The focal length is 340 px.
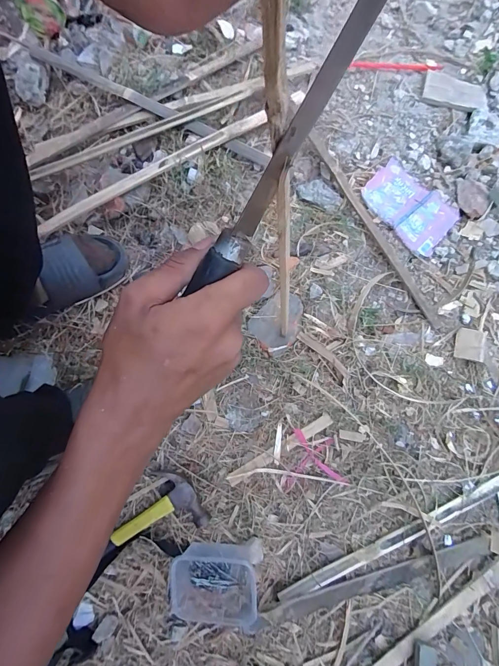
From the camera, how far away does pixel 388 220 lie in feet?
1.871

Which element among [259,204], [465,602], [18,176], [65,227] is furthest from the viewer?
[65,227]

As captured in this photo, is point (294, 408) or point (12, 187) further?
point (294, 408)

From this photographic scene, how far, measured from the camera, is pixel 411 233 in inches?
22.41

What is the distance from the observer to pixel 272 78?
0.474 feet

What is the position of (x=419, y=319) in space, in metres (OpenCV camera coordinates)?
(0.269, -0.021, 0.542)

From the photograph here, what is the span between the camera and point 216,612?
457 millimetres

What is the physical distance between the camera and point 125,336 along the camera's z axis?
0.667ft

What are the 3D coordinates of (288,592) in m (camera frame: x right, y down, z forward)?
(0.050, 0.338, 0.446)

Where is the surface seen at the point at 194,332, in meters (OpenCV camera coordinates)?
(-0.031, 0.000, 0.194)

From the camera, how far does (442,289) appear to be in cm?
56.2

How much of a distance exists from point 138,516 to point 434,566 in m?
0.408

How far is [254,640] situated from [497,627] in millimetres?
325

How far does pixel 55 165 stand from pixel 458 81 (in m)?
0.716

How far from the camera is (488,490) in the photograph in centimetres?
48.2

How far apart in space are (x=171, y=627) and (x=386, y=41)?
3.338 feet

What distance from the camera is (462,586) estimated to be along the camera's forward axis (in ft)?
1.518

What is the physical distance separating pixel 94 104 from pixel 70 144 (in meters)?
0.092

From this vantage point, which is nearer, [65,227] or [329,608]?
[329,608]

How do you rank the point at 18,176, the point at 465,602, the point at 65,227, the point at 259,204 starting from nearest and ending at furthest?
the point at 259,204 → the point at 18,176 → the point at 465,602 → the point at 65,227

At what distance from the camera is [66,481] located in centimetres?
20.4

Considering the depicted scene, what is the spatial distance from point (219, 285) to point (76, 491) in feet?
0.494
